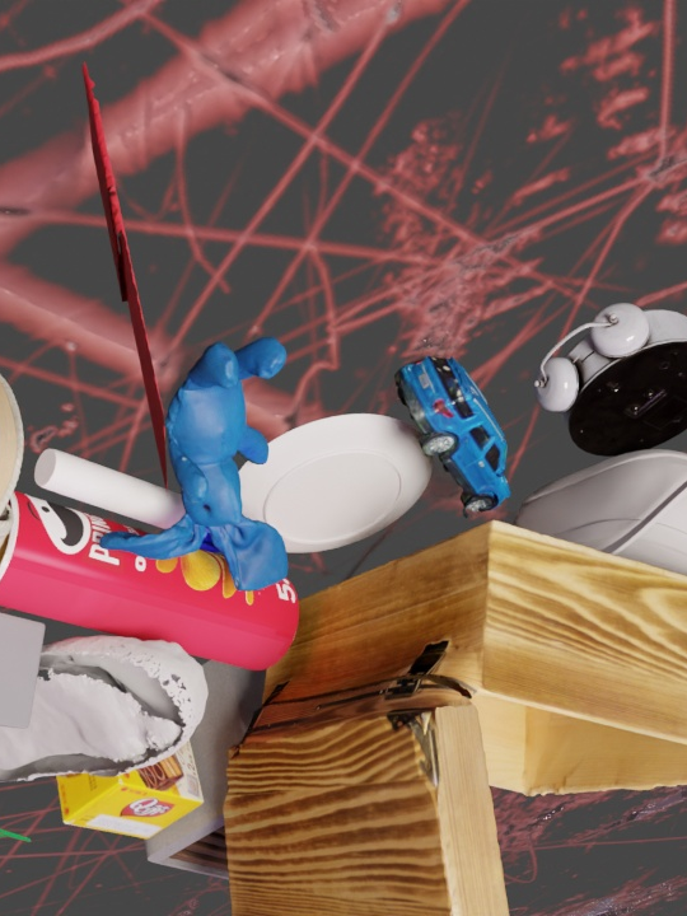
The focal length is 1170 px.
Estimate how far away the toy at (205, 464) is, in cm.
64.1
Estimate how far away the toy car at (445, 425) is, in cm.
68.7
